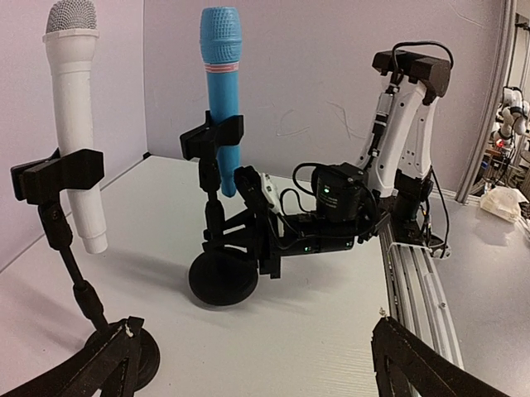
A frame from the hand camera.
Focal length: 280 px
1. Work out where to send the fingers, relative to themselves, to reach the white microphone located at column 70, row 37. Round it. Write numbers in words.
left: fourteen centimetres, up: thirteen centimetres and forward: thirteen centimetres
2. Work out where to send the fingers, relative to themselves, to reach the blue microphone located at column 221, row 40. Round it. Write numbers in words.
left: four centimetres, up: twelve centimetres and forward: twenty-four centimetres
